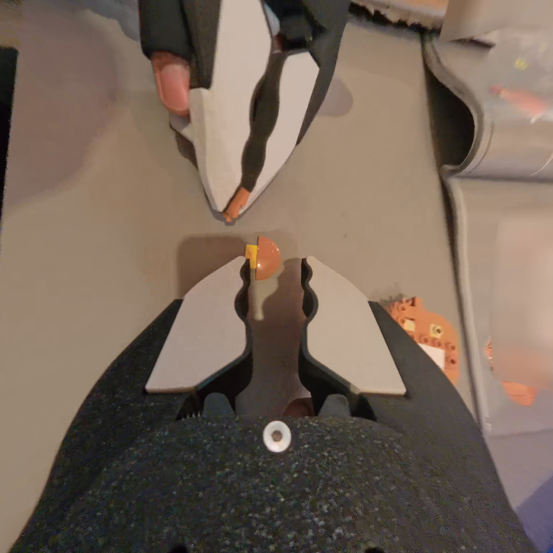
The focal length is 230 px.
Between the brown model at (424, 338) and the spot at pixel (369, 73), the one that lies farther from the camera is the spot at pixel (369, 73).
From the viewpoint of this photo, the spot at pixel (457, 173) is 17.2 cm away.
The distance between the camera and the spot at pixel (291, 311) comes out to 15.7 cm.
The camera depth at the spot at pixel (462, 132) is 19.5 cm.
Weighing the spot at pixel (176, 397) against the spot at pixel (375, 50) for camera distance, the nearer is the spot at pixel (176, 397).
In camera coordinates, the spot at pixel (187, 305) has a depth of 9.0 cm.
